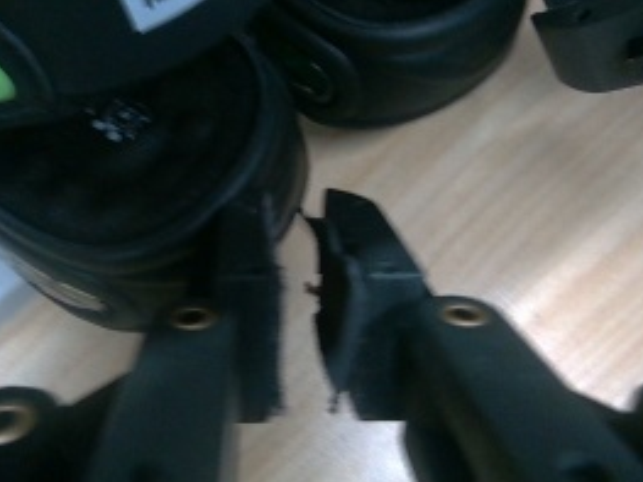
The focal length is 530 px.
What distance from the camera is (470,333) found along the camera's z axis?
2.85 inches

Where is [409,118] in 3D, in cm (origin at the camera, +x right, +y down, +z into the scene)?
(2.2, -3.1, 13.9)

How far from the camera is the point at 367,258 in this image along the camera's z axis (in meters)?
0.083

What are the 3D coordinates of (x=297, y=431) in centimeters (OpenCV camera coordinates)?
(-0.6, 4.8, 13.2)

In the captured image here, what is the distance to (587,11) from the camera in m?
0.122

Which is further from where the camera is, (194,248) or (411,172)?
(411,172)

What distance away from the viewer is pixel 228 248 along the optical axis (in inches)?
3.14

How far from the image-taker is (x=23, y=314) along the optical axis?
12.9cm

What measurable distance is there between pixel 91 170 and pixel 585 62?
11.2 centimetres

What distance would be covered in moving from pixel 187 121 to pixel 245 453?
81 mm

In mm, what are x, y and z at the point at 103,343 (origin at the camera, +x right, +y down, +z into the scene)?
(-56, 26, 130)

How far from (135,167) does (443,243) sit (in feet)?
0.291

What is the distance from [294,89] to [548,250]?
0.084 metres

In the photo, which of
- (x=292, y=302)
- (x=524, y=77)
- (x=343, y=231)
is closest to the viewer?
(x=343, y=231)

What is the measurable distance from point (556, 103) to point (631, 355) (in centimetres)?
7.6

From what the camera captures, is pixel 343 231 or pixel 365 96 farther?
pixel 365 96

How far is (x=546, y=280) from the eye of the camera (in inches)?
6.05

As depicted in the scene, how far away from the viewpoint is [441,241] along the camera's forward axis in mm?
153

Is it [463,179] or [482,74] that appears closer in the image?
[482,74]

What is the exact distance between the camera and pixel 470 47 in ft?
0.408

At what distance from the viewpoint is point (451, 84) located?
5.04 inches

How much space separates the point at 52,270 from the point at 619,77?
0.132 m

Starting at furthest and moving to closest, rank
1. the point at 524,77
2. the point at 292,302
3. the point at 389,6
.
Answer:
1. the point at 524,77
2. the point at 292,302
3. the point at 389,6
